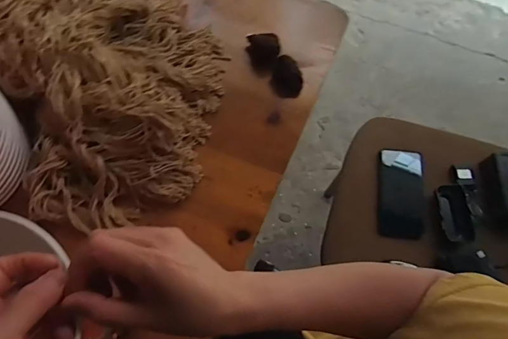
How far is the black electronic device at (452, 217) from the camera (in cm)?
69.8
